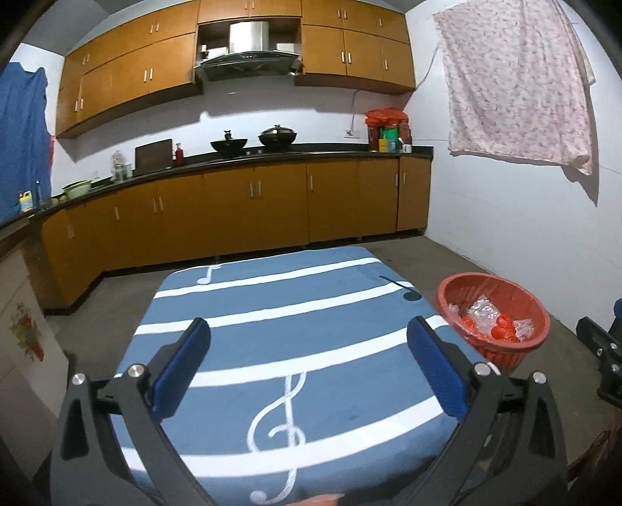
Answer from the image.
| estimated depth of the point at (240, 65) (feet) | 4.7 |
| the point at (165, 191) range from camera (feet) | 4.8 |
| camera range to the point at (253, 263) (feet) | 2.0 |
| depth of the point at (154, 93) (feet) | 4.3 |
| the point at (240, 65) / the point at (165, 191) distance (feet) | 3.9 |
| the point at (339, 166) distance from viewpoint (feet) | 5.6 |
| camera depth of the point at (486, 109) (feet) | 3.6 |
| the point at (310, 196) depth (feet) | 5.7 |
